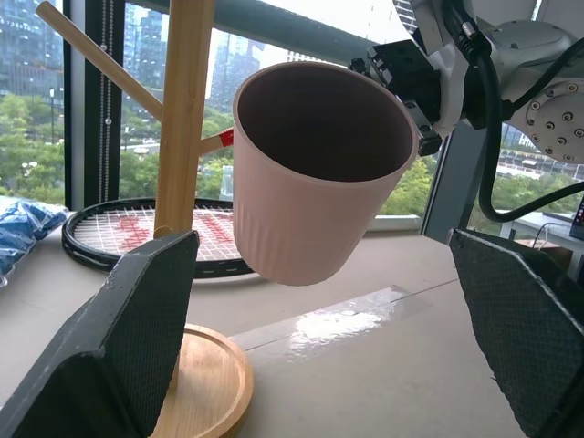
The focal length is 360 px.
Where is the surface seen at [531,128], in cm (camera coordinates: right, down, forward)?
(17.3, -6.6, 26.3)

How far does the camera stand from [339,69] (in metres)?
0.169

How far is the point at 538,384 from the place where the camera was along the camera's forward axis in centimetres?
6.6

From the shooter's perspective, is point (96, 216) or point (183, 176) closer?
point (183, 176)

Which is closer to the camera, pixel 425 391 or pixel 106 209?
pixel 425 391

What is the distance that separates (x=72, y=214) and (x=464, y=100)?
47.8cm

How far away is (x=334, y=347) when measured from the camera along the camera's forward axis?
353mm

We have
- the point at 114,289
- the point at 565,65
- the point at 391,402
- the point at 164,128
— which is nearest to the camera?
the point at 114,289

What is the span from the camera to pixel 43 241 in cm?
46.9

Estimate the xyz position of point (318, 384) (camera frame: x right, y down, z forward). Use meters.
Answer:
(0.020, 0.138, 0.298)

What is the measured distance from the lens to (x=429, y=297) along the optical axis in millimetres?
497

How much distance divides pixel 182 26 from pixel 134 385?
163mm

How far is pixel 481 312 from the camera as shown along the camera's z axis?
87 mm

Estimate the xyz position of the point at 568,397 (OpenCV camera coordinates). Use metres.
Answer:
(0.046, 0.030, 0.060)

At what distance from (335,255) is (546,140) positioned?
0.197 metres

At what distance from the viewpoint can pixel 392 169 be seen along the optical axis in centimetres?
16.7

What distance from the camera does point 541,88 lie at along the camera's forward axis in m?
0.241

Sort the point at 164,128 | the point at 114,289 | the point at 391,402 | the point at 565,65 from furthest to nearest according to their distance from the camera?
the point at 391,402
the point at 565,65
the point at 164,128
the point at 114,289

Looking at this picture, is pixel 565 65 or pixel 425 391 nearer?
pixel 565 65

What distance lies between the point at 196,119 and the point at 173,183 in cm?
3.7

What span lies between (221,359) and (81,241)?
259 mm

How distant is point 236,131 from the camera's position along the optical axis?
139 mm

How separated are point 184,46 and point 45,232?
1.249ft
